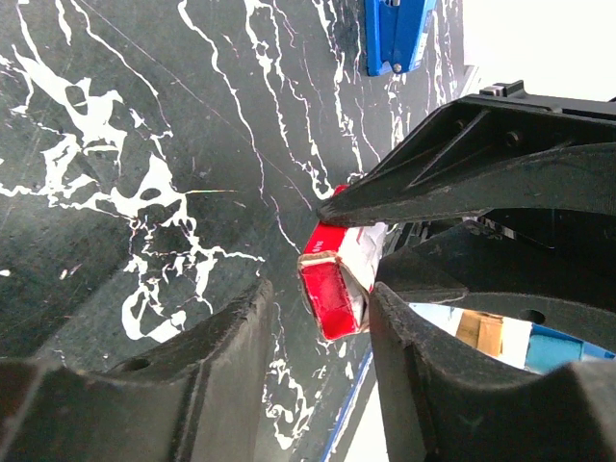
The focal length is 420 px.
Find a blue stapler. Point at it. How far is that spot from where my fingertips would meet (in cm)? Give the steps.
Where the fingertips would meet: at (318, 284), depth ≈ 14.9 cm
Blue stapler: at (399, 18), depth ≈ 29.2 cm
Ahead = object depth − fingertip depth = 29.2 − 14.9 = 14.3 cm
Right of the fingertips ≈ 5.5 cm
Down from the fingertips ≈ -17.1 cm
Distance = √(ahead² + right² + down²) = √(14.3² + 5.5² + (-17.1)²) = 23.0 cm
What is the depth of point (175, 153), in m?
0.172
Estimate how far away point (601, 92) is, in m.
0.608
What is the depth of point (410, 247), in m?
0.200
